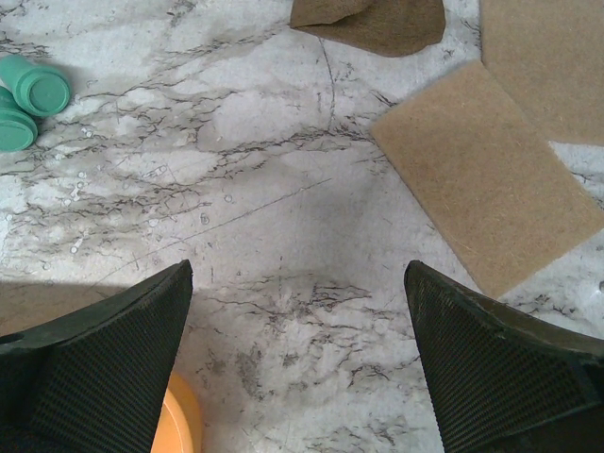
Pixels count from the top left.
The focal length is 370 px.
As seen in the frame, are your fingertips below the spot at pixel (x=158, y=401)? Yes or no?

No.

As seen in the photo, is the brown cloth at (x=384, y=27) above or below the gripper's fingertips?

Above.

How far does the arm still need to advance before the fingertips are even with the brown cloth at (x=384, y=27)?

20.4 cm forward.

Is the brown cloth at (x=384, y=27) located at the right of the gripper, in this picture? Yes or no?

yes

